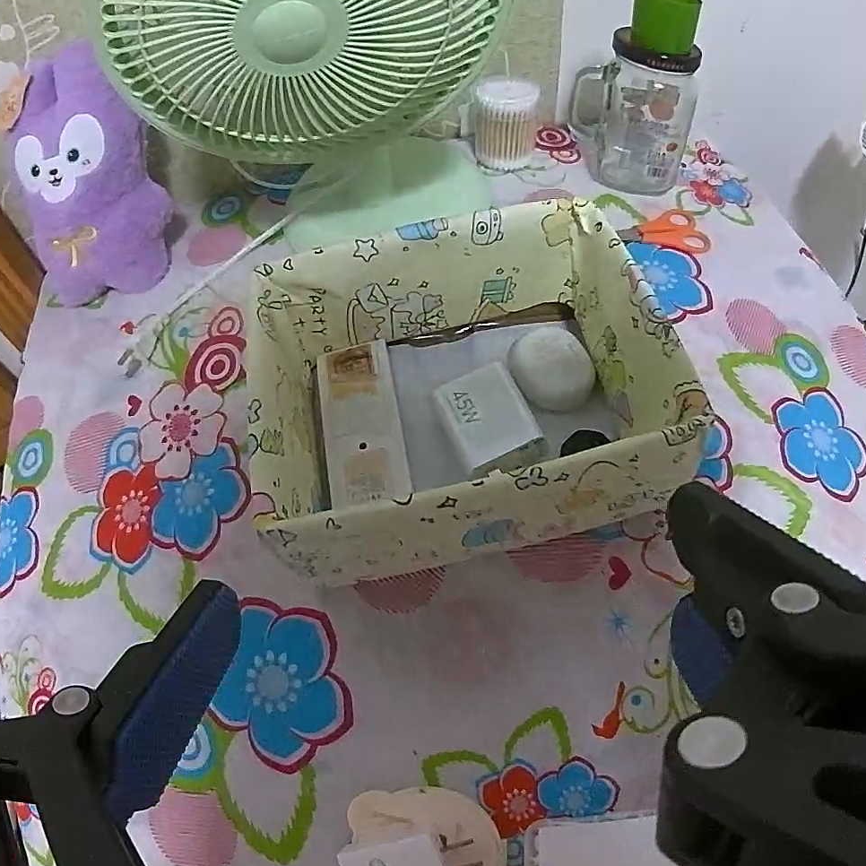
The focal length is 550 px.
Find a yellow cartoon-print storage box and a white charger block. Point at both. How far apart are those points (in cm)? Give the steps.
Yellow cartoon-print storage box: at (444, 273), depth ≈ 30.3 cm
White charger block: at (489, 423), depth ≈ 29.4 cm
Difference in the image plane ≈ 8.9 cm
Depth difference = 30.3 − 29.4 = 0.9 cm
Distance = √(difference in the image plane² + depth difference²) = √(8.9² + 0.9²) = 8.9 cm
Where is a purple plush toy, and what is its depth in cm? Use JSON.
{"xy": [99, 217], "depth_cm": 34.2}
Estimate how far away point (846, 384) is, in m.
0.34
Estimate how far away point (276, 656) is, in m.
0.27
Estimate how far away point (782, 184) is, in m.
0.66
